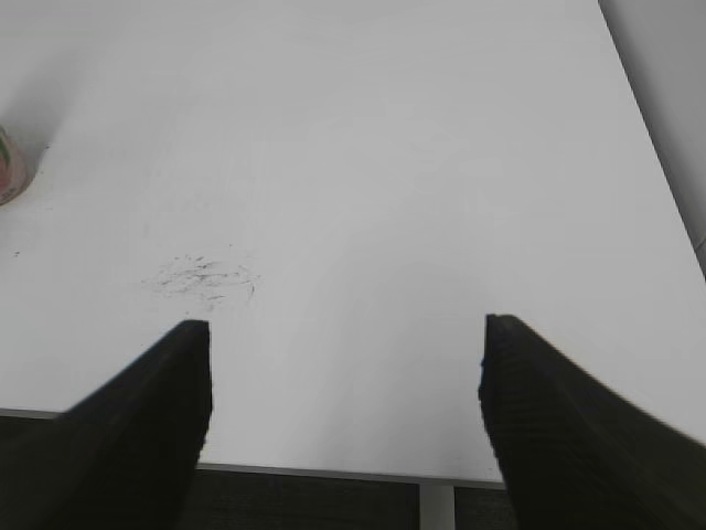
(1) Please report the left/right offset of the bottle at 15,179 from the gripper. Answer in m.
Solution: Maybe 0.258 metres to the left.
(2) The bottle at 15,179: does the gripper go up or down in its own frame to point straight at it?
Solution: You'd move down.
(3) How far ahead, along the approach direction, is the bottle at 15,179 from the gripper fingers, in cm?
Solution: It's 32.0 centimetres.
